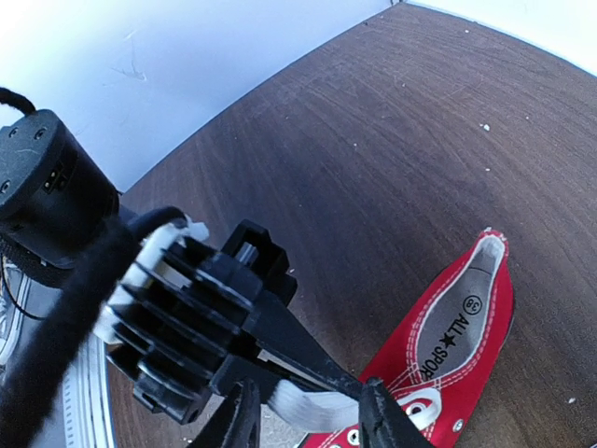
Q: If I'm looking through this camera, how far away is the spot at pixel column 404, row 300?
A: 8.9in
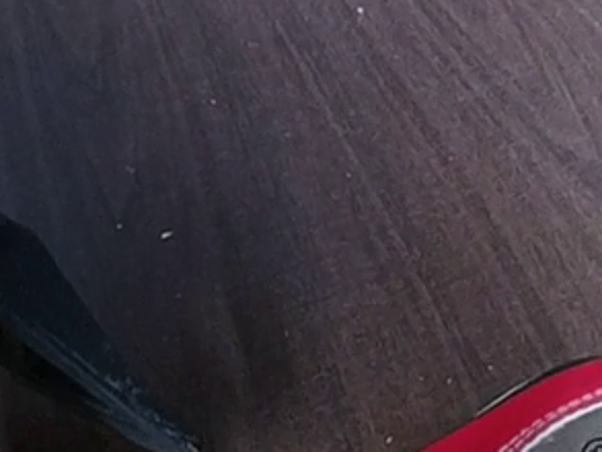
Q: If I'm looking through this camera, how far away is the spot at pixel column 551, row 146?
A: 11.2in
